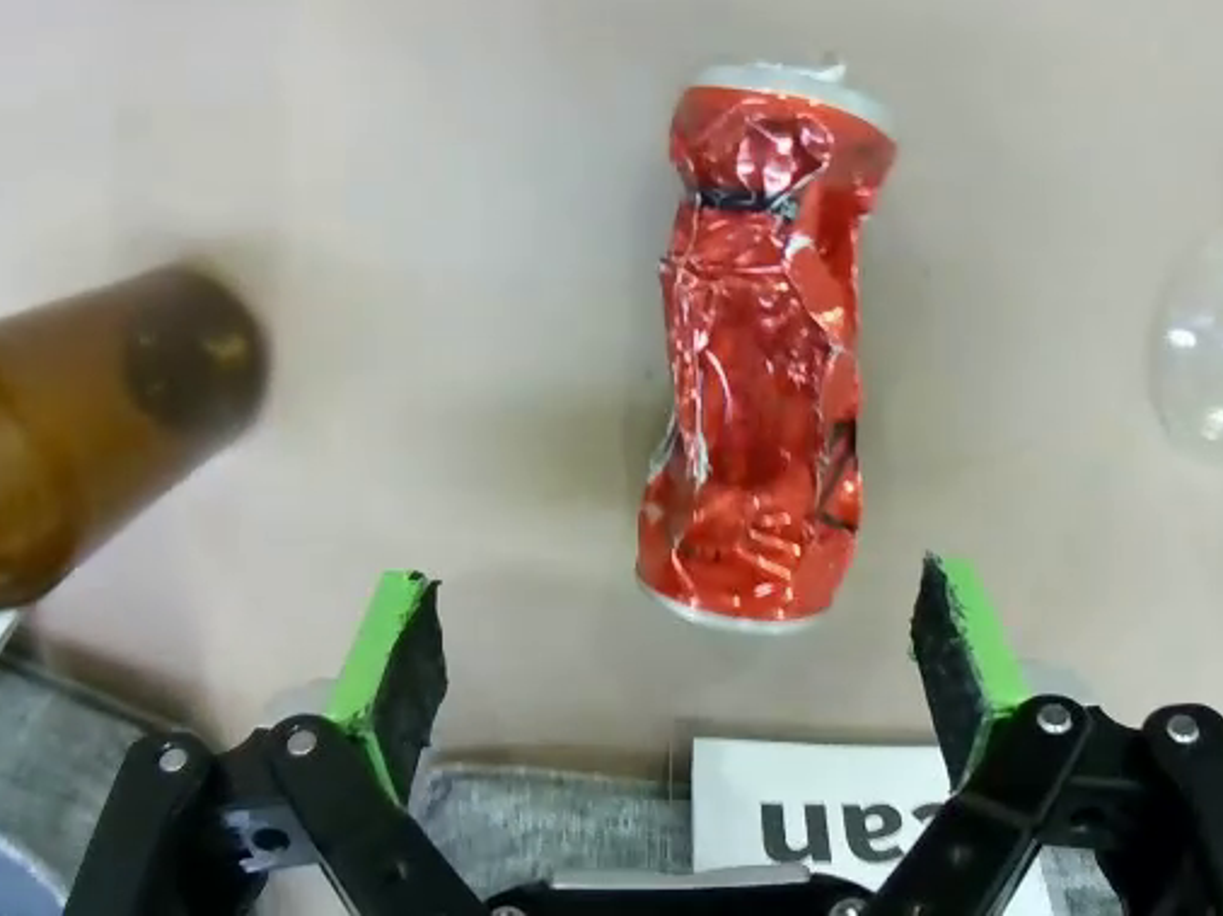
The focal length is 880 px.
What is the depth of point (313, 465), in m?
0.237
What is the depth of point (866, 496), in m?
0.244
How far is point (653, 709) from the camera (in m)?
0.257
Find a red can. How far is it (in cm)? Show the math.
Position in the image: (762, 375)
Edges: (742, 623), (787, 74)
Size in pixels = √((787 − 742)² + (623 − 74)²) = 551 px
True size ≈ 12.1 cm
Distance = focal length × true size / size in pixels = 880 × 12.1 / 551 = 19.3 cm
